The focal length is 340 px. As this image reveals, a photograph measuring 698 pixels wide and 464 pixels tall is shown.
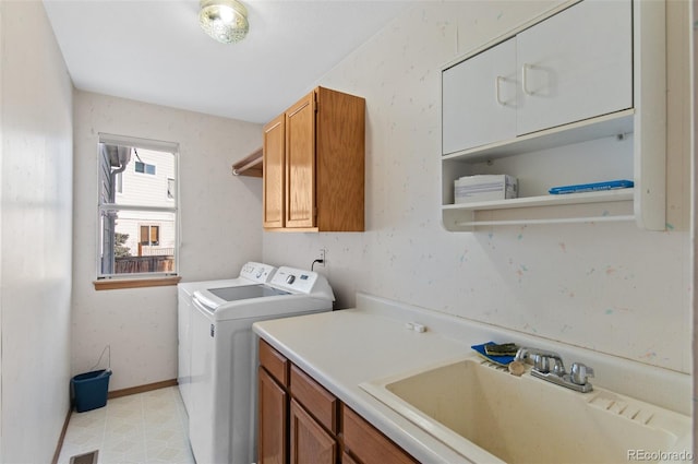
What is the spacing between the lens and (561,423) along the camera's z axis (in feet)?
3.11

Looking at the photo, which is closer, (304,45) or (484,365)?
(484,365)

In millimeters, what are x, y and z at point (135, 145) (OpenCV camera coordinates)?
(-1868, -755, 2992)

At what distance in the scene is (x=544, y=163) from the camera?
45.4 inches

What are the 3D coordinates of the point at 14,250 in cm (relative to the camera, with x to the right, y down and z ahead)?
(-122, 7, 125)

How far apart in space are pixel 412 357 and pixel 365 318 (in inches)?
23.0

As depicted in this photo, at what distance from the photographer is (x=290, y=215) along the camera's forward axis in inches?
85.2

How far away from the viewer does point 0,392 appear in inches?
43.6

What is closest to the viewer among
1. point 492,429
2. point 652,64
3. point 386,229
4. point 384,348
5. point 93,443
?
point 652,64

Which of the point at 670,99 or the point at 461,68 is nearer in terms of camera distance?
the point at 670,99

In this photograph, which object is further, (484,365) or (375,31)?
(375,31)

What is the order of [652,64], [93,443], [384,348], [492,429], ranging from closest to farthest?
1. [652,64]
2. [492,429]
3. [384,348]
4. [93,443]

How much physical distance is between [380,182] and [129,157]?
238 cm

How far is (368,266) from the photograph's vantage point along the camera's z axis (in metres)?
2.03

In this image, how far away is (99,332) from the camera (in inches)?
110

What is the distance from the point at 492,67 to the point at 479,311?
90 centimetres

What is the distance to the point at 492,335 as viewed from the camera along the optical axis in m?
1.29

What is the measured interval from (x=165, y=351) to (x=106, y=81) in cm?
225

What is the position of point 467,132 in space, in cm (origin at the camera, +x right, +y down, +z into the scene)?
(42, -35, 120)

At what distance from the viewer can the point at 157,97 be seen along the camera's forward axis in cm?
285

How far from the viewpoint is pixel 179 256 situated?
3.12 metres

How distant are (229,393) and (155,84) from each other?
229 cm

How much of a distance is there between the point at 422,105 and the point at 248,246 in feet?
7.90
